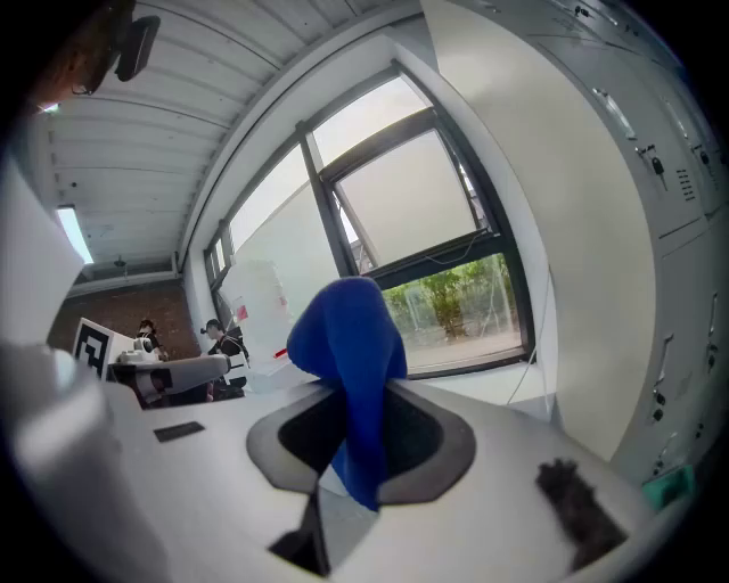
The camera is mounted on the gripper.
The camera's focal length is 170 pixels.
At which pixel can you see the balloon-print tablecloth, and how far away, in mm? I'd need a view that shows the balloon-print tablecloth, and this one doesn't.
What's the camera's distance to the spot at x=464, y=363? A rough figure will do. 904 millimetres.
